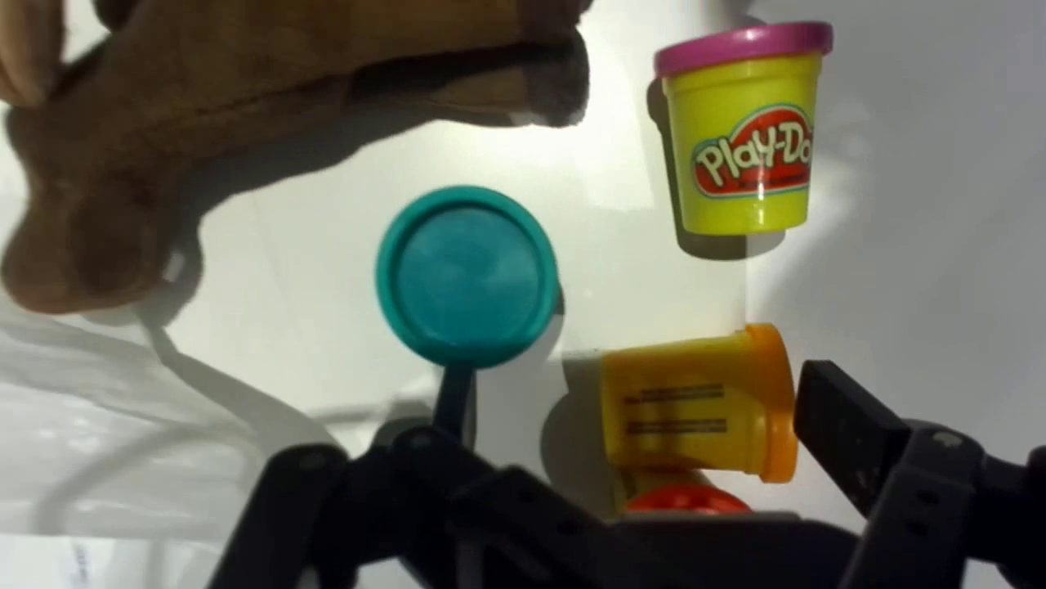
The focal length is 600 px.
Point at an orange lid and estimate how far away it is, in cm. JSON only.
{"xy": [677, 497], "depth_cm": 18.5}
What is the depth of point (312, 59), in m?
0.163
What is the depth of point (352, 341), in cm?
22.6
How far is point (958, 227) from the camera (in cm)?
20.8
